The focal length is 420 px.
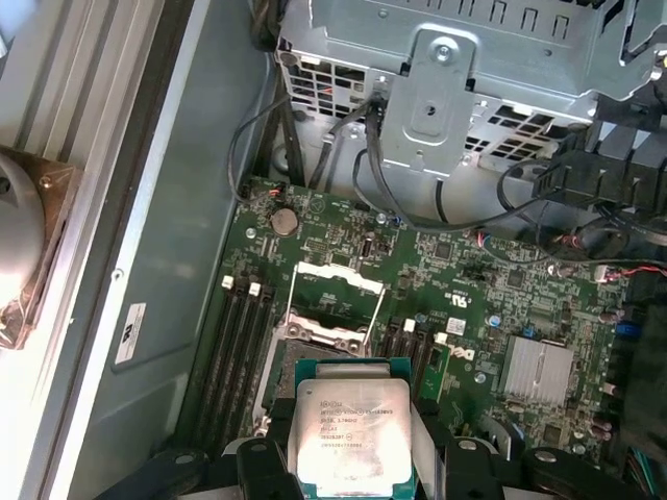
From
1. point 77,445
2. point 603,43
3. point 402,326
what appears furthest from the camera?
point 402,326

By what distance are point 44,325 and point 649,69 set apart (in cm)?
43.7

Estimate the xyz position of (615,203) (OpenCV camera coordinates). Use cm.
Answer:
(16.9, -3.0, 24.3)

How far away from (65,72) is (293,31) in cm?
23.7

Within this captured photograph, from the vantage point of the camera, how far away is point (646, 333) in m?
0.288

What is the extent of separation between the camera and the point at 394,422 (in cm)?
15.1

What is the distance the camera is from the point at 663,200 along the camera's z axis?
24.1 centimetres

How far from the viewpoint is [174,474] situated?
3.92 inches

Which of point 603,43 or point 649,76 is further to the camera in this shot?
point 603,43

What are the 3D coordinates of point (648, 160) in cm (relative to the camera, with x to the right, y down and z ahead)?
(18.9, -5.6, 24.3)

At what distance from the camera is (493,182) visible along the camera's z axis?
1.093ft

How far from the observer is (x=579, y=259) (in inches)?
12.23

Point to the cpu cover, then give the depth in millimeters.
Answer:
[339, 275], 315 millimeters

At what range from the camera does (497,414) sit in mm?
306

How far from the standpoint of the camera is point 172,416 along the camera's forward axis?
12.08 inches

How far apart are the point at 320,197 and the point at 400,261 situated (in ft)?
0.259

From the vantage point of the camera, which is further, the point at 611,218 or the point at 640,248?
the point at 640,248

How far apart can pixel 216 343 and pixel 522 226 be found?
255 millimetres
